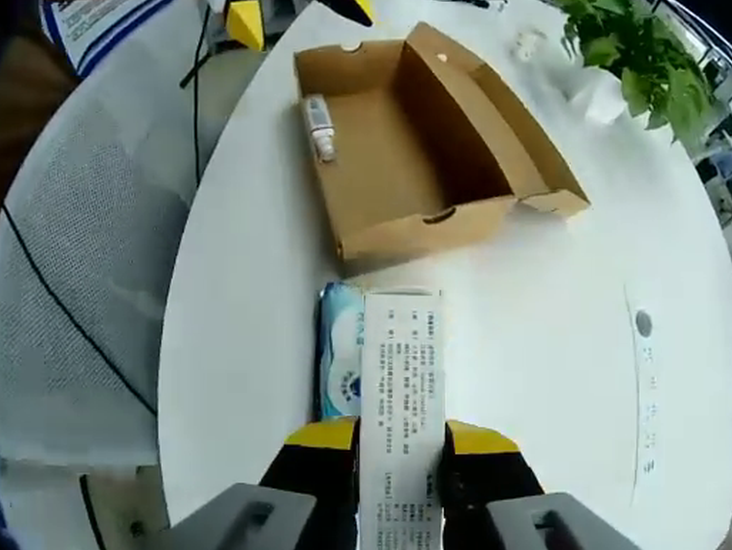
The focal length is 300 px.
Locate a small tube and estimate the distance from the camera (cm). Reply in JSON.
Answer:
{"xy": [317, 127], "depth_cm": 32.2}

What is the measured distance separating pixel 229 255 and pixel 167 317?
0.320ft

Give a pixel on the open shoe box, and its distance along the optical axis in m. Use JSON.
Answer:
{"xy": [415, 149], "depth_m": 0.347}

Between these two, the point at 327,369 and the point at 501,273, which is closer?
the point at 327,369

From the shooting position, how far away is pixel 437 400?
8.8 cm

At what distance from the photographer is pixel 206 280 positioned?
0.932 feet

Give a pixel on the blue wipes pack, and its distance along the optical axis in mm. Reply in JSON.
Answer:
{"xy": [340, 349], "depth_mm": 200}

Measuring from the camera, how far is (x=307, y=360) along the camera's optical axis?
0.261 metres

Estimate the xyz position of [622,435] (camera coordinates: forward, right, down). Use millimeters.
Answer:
(227, 308, 199)

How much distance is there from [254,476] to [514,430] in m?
0.252

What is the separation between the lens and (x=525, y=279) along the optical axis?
29.5cm

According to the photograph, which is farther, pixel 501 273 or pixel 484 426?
pixel 501 273

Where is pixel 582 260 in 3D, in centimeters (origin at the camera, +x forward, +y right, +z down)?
(30.8, 27.1, -2.0)

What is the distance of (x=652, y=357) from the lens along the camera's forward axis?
261mm

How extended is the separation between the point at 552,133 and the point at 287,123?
41.9 centimetres

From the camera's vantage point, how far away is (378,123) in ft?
1.190

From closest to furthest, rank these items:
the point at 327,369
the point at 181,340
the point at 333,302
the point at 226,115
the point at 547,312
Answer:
the point at 327,369, the point at 333,302, the point at 181,340, the point at 547,312, the point at 226,115

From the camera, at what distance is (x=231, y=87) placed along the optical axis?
1.518 m

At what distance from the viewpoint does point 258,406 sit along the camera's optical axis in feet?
0.800
